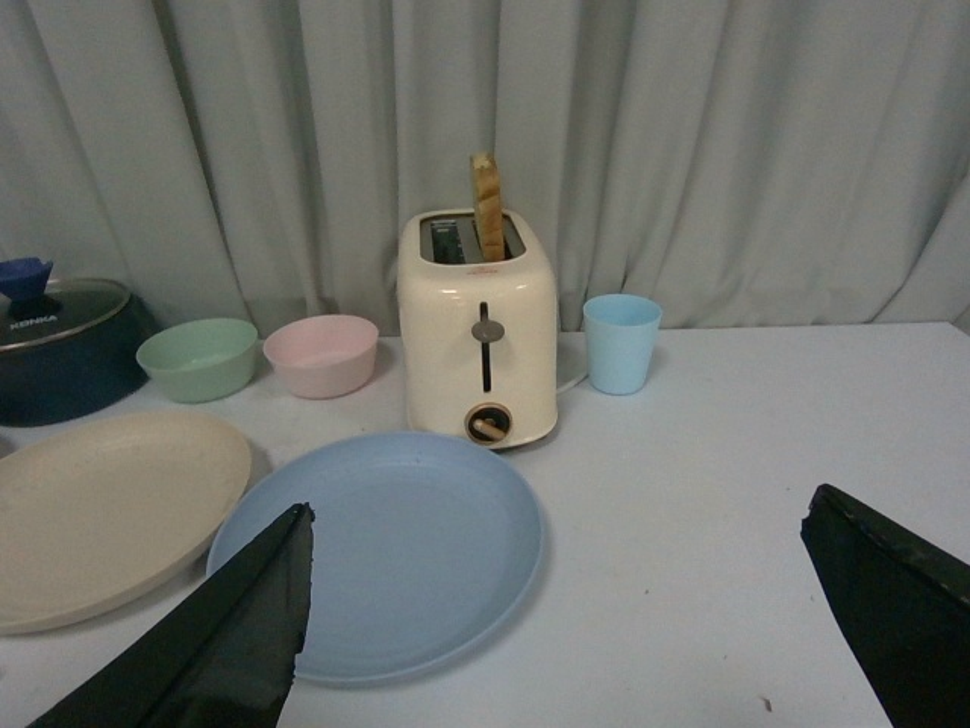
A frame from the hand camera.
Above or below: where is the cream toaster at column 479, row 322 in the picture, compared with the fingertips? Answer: above
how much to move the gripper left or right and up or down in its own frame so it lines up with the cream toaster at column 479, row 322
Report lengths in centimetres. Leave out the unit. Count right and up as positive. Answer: [-1.4, -12.6]
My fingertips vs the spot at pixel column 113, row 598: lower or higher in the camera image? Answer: higher
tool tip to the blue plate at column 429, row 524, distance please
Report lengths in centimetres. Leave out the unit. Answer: 37.3
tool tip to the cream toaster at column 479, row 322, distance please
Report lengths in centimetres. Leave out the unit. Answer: 35.8
